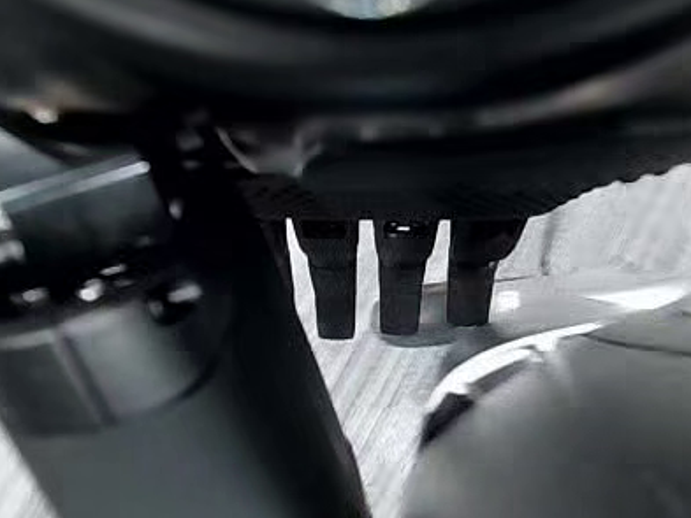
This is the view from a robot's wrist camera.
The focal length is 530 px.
(1) depth of point (25,429)
(in inches) Round it.
Solution: 2
(2) Distance of point (686,338) from the lens? (in inches) Round it.
Solution: 5
(3) Can you tell how far point (470,85) is from the camera? (in inches) Round it.
Solution: 3
(4) Are the camera and point (196,151) separated by more than 1 inch? (yes/no)
Solution: Yes
(5) Which one's further back, point (677,162) or point (81,466)?
Solution: point (677,162)
